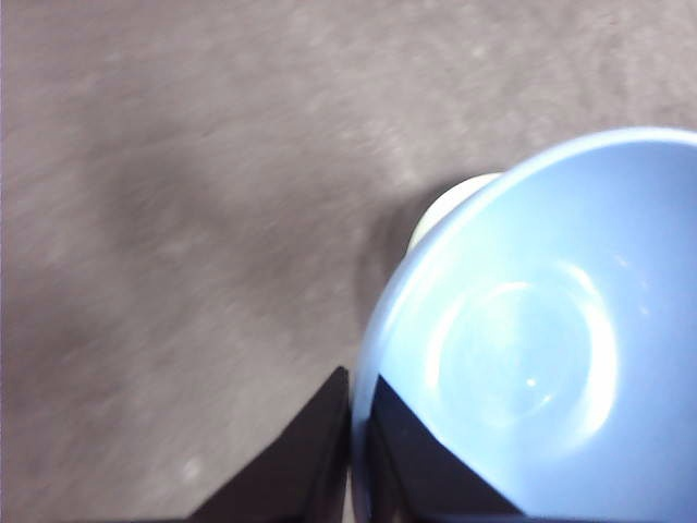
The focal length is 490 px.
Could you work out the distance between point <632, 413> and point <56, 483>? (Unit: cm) 28.0 cm
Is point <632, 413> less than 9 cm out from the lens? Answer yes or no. no
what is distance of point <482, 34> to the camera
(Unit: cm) 47.0 cm
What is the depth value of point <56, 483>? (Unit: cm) 26.6 cm
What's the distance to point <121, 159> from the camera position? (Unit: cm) 33.6 cm
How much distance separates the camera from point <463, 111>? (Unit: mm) 431 mm
